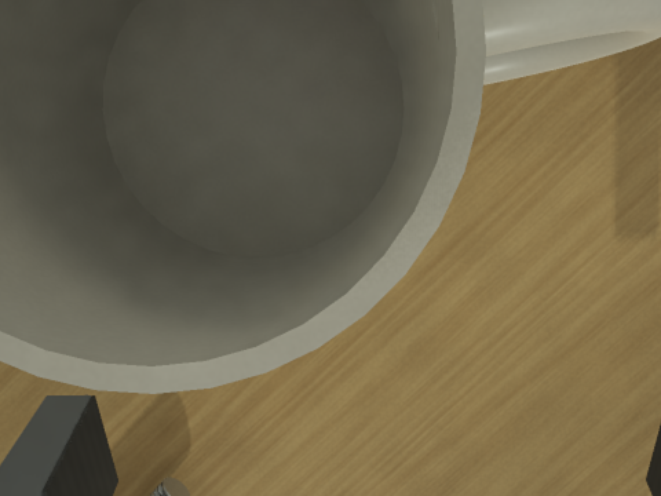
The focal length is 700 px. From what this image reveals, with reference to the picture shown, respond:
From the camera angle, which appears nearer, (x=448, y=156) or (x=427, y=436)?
(x=448, y=156)

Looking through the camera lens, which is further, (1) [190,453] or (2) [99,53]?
(1) [190,453]

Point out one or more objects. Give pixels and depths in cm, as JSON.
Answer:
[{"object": "mug", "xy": [212, 167], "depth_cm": 15.1}]

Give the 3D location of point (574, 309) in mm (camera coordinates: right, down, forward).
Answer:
(56, 14, 156)

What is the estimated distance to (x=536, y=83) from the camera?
0.150 m

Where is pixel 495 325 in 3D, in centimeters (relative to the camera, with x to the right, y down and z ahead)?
(3.8, 1.8, 15.8)

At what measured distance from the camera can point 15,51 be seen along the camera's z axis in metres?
0.112

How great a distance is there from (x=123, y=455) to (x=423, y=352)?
74 mm

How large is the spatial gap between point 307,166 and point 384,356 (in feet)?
0.154

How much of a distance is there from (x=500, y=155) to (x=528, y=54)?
0.108 ft

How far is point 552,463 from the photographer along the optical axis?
0.161m

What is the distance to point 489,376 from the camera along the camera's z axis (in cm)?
15.9

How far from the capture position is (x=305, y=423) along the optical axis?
0.533ft

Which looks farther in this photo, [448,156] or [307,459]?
[307,459]

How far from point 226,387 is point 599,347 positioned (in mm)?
87

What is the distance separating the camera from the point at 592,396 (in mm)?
159

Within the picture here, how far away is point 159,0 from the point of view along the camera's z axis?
0.483 ft

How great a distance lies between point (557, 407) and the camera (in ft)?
0.523
